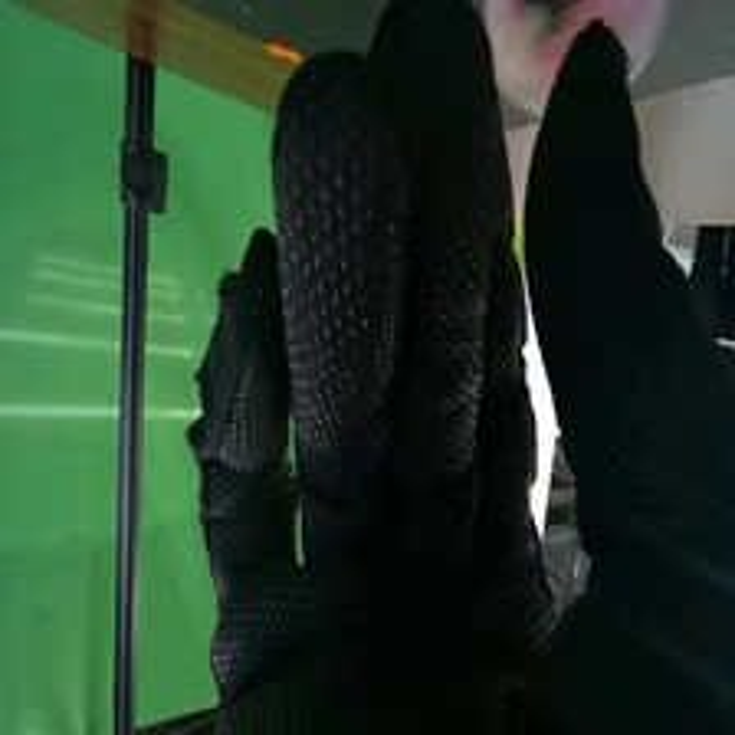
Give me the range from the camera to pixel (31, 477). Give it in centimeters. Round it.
97 cm

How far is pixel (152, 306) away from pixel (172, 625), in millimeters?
580 mm

